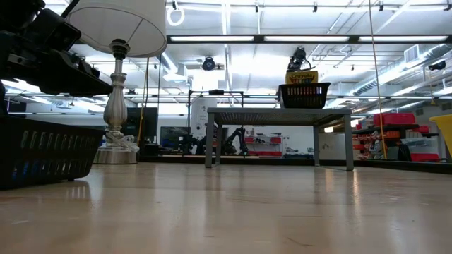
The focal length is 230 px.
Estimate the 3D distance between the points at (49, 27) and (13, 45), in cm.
8.2
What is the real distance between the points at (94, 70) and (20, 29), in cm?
11.7
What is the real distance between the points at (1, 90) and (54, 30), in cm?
18.0
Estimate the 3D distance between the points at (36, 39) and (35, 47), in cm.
1.2
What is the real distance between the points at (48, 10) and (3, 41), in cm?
9.9
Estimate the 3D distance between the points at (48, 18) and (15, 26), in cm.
7.2
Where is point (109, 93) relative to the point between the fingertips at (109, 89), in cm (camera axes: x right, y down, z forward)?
-0.5, 0.4, 1.0
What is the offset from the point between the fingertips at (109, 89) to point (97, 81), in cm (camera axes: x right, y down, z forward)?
-0.9, -1.0, -1.7
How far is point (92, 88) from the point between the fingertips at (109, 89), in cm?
2.3
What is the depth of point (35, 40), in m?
0.33
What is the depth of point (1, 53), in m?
0.26
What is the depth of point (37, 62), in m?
0.31
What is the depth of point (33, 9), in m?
0.36
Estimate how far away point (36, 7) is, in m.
0.37
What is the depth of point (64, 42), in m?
0.36
